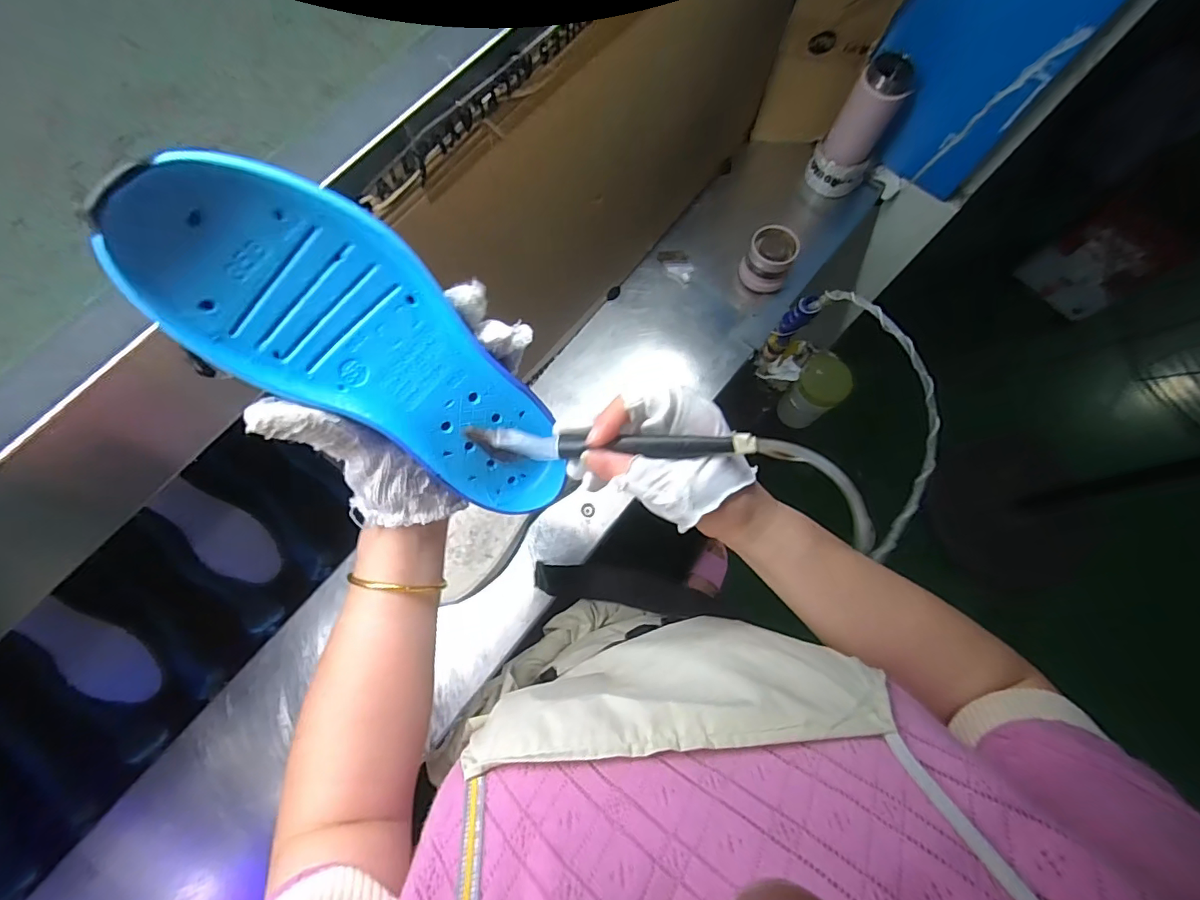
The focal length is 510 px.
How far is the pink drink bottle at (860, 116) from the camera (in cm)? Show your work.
Edge pixels: (901, 53), (819, 196)
Actual size across the view ≈ 23.3 cm
Size in the image = √((901 − 819)² + (196 − 53)²) = 165 px
Depth = focal length × actual size / size in the image = 510 × 23.3 / 165 = 72.0 cm
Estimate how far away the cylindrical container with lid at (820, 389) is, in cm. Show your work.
Edge pixels: (838, 356), (788, 427)
Actual size across the view ≈ 13.7 cm
Size in the image = √((838 − 788)² + (427 − 356)²) = 87 px
Depth = focal length × actual size / size in the image = 510 × 13.7 / 87 = 80.3 cm
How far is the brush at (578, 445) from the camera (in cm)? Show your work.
Edge pixels: (475, 443), (757, 443)
Actual size across the view ≈ 16.1 cm
Size in the image = 757 − 475 = 282 px
Depth = focal length × actual size / size in the image = 510 × 16.1 / 282 = 29.1 cm
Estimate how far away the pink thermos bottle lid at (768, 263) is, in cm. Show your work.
Edge pixels: (784, 226), (752, 292)
Actual size across the view ≈ 10.5 cm
Size in the image = √((784 − 752)² + (292 − 226)²) = 73 px
Depth = focal length × actual size / size in the image = 510 × 10.5 / 73 = 73.4 cm
